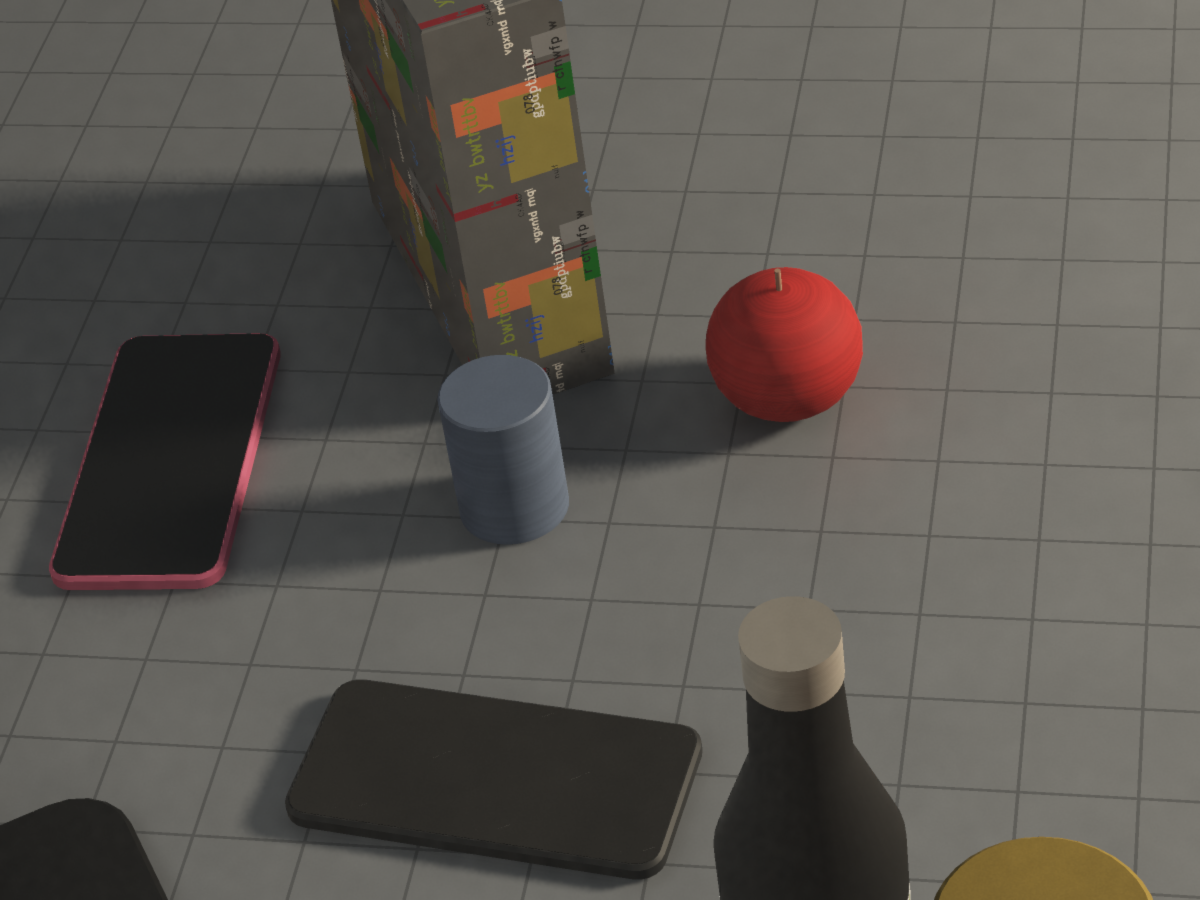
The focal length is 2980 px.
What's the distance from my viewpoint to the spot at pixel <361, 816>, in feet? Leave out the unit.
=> 3.7
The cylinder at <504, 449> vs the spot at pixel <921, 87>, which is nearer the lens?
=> cylinder at <504, 449>
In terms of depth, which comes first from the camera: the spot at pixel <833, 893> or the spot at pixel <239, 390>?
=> spot at pixel <833, 893>
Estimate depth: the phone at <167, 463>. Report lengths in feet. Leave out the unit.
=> 4.2
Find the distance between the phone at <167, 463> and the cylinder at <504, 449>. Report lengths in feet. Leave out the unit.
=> 0.6
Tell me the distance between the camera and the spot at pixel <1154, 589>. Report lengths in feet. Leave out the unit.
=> 3.9
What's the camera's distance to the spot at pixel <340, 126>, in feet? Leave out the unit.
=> 4.8
